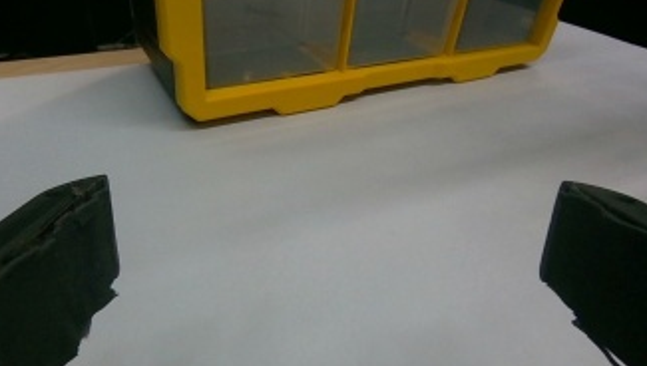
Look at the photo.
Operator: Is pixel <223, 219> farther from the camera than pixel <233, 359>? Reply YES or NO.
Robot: YES
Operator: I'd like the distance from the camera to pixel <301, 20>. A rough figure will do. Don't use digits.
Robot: thirty-two centimetres
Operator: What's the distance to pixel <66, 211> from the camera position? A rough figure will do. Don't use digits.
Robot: seven centimetres
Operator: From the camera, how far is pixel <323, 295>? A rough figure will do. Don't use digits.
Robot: twenty-one centimetres
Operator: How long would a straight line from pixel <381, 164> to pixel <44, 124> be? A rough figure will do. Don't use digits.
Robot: twenty-four centimetres
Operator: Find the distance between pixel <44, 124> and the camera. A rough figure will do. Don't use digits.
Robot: twenty-nine centimetres
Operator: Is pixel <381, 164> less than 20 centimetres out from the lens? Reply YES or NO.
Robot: NO
